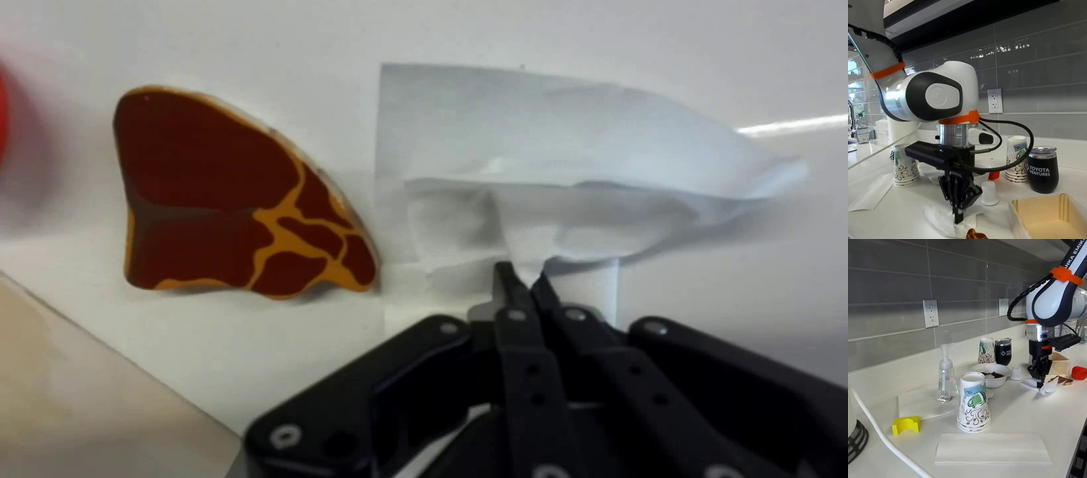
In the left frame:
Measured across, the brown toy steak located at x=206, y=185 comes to 6.9cm.
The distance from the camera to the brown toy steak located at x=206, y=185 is 15.2cm.
